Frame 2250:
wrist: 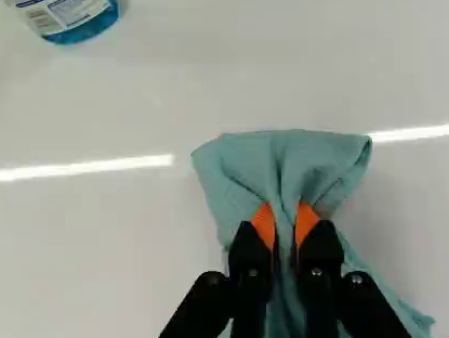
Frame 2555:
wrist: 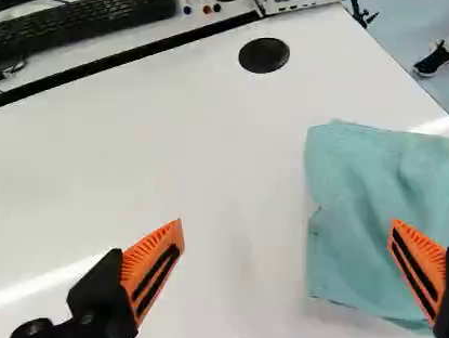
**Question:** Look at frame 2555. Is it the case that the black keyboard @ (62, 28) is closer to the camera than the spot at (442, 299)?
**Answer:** No.

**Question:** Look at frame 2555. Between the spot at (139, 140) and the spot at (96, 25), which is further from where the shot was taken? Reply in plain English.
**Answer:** For the spot at (96, 25) versus the spot at (139, 140), the deeper object is the spot at (96, 25).

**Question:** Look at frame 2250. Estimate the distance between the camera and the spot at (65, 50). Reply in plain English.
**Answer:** The spot at (65, 50) is at a depth of 403 mm.

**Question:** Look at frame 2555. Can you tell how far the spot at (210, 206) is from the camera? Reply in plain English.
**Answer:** From where the picture was taken, the spot at (210, 206) is about 330 mm away.

